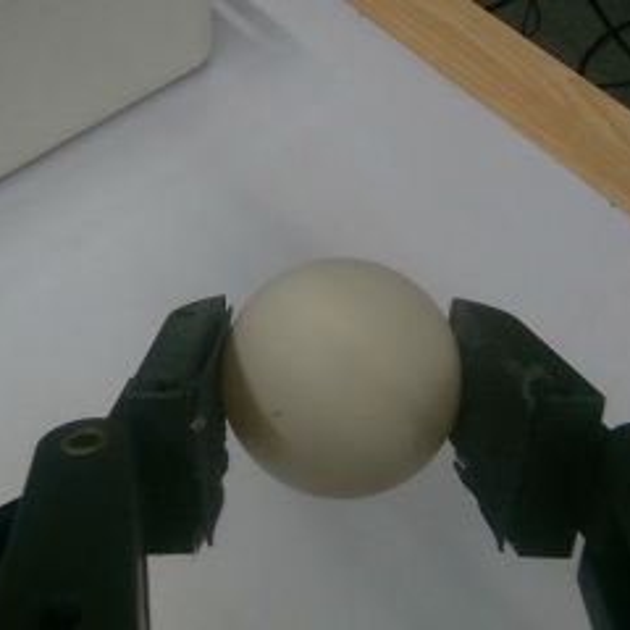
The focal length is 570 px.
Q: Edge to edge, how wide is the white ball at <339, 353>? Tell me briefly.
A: Probably around 3.7 centimeters.
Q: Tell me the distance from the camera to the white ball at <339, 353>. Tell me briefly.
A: That's 8.5 centimeters.
